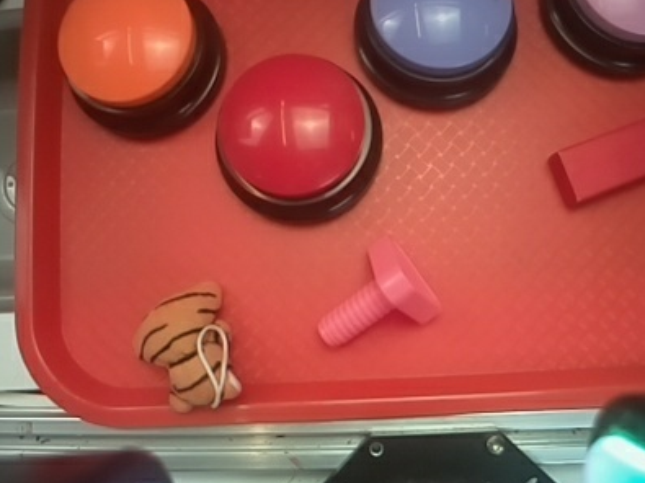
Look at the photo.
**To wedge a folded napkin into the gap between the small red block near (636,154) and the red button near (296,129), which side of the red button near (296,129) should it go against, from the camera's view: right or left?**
right

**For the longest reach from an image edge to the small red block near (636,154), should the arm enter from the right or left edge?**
left

